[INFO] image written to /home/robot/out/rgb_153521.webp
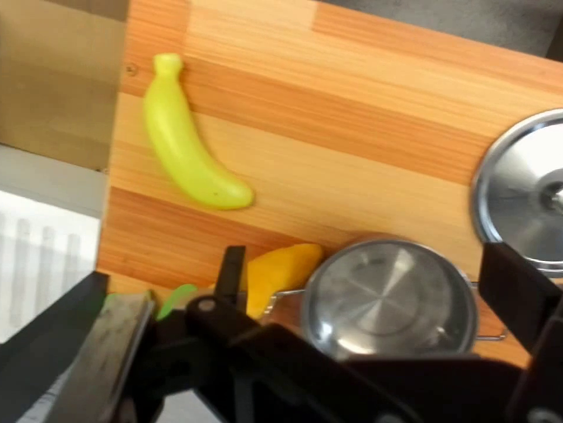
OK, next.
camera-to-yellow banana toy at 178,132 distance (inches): 9.6
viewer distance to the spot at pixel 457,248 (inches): 10.3
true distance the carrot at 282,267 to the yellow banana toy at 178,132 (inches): 3.9
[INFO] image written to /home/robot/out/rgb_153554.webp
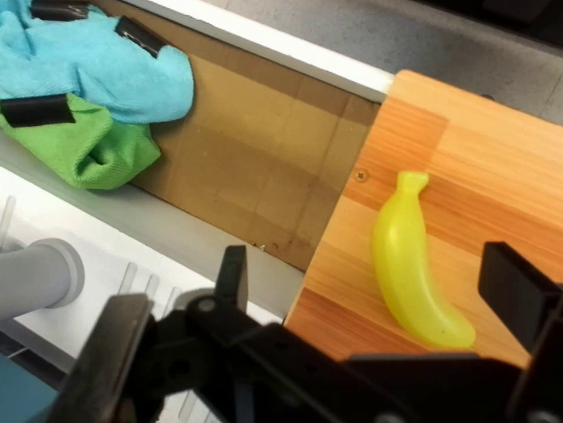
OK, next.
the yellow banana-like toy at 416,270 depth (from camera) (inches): 8.5
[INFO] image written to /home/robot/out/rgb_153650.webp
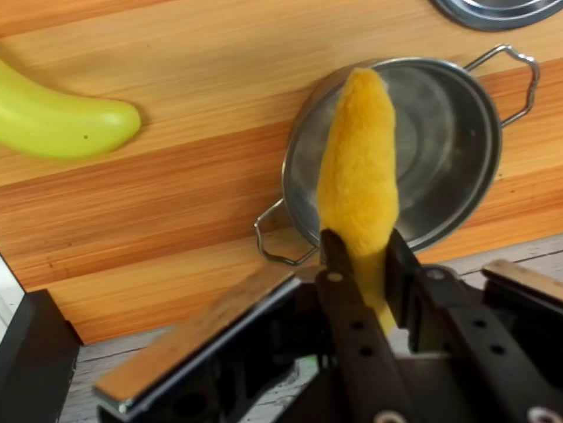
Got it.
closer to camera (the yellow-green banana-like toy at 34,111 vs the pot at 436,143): yellow-green banana-like toy
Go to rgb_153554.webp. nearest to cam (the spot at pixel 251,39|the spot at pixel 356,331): spot at pixel 356,331
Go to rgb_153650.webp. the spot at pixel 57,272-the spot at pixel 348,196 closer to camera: spot at pixel 348,196
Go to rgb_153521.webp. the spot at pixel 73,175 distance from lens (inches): 14.2
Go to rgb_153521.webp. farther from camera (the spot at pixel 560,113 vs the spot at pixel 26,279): spot at pixel 26,279
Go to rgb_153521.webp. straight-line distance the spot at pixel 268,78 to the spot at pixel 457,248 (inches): 6.0
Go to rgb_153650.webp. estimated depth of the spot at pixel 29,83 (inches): 6.7
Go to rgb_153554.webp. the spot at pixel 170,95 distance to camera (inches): 14.2
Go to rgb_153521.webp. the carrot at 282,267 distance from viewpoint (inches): 10.2
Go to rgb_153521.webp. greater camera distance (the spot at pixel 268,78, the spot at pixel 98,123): spot at pixel 98,123
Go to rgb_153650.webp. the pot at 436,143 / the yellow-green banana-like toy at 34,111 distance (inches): 6.9
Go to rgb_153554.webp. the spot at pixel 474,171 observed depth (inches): 8.9
